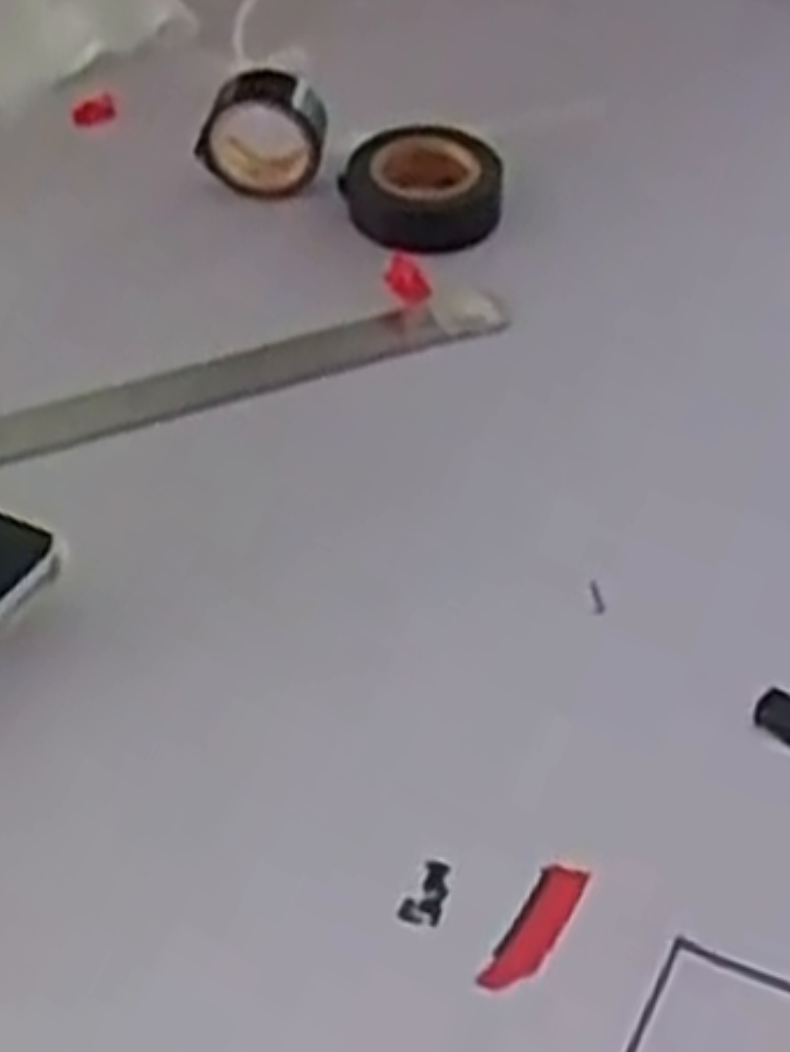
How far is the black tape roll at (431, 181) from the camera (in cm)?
64.9
